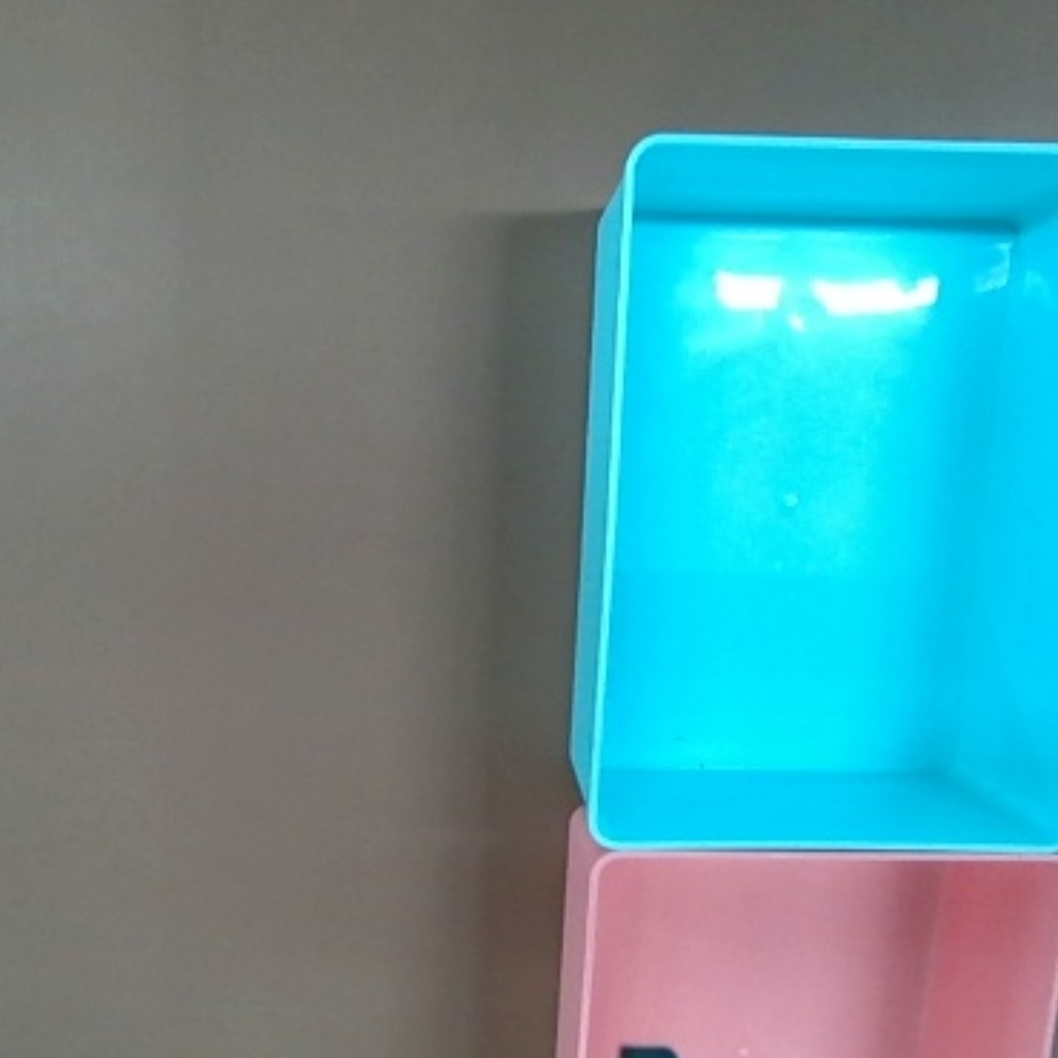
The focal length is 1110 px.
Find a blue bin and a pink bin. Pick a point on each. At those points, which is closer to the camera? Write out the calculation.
Blue bin: pixel (873, 350), depth ≈ 57.9 cm
Pink bin: pixel (856, 1005), depth ≈ 65.2 cm
Comparison: 57.9 < 65.2
Closer: blue bin
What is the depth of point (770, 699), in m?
0.614
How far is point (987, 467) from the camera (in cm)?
58.9
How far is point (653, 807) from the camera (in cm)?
56.7
